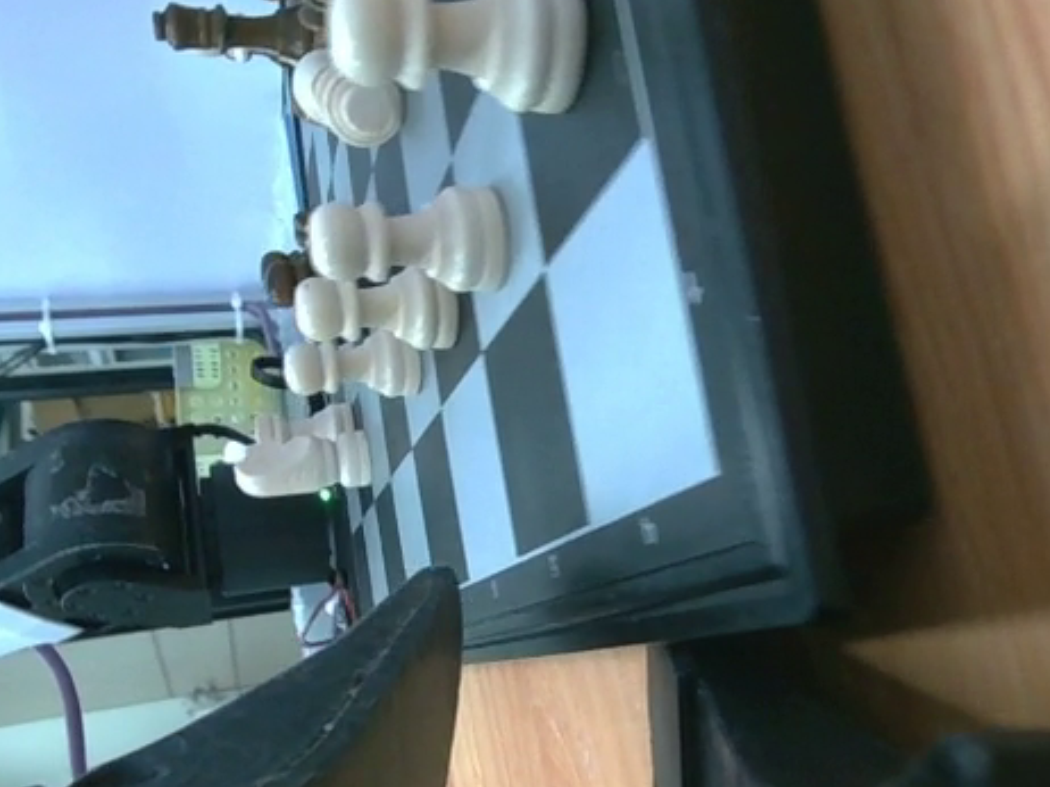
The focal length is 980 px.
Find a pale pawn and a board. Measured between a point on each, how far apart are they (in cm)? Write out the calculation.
Pale pawn: at (503, 35), depth ~ 10.7 cm
Board: at (589, 471), depth ~ 12.2 cm
Difference across the image ~ 4.9 cm
Depth difference = 12.2 - 10.7 = 1.5 cm
Total distance = sqrt(difference across the image**2 + depth difference**2) = sqrt(4.9**2 + 1.5**2) = 5.1 cm
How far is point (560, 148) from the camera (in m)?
0.118
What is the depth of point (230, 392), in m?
0.716
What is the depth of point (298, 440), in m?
0.291
